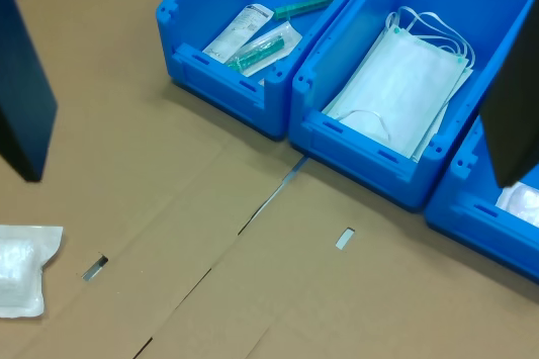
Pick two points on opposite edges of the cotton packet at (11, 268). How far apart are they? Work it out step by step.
Real size: about 8.0 cm
Opposite edges: (0, 317), (22, 225)
Size in pixels = sqrt((22 - 0)^2 + (317 - 225)^2) = 95 px
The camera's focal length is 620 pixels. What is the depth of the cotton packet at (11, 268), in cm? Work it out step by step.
Depth = focal length * real size / size in pixels = 620 * 8.0 / 95 = 52.2 cm
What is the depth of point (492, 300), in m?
0.564
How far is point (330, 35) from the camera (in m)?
0.585
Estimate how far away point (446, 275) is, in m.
0.577
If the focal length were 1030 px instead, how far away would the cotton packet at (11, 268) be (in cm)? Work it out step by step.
Depth = focal length * real size / size in pixels = 1030 * 8.0 / 95 = 86.7 cm
